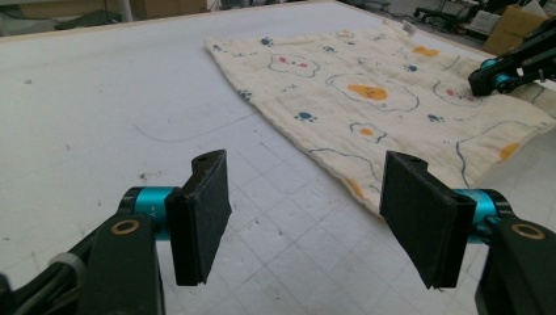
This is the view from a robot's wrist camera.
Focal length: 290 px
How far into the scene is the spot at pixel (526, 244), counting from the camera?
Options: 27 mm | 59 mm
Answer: 59 mm
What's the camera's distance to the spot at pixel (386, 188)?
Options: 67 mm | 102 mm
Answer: 102 mm
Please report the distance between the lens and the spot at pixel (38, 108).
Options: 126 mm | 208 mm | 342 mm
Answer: 208 mm
